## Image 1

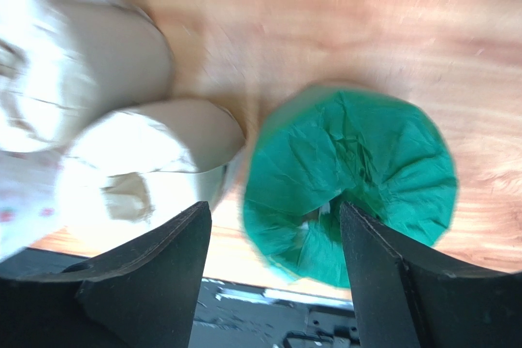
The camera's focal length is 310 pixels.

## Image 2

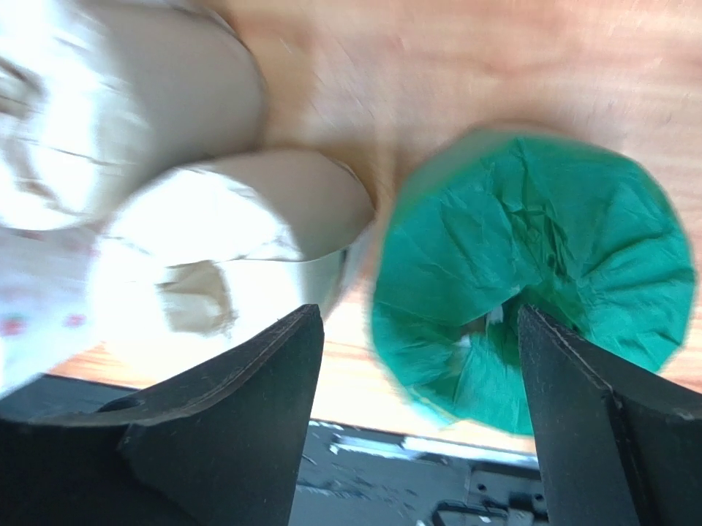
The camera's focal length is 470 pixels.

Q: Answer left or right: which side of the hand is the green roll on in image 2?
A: right
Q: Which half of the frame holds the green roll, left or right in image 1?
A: right
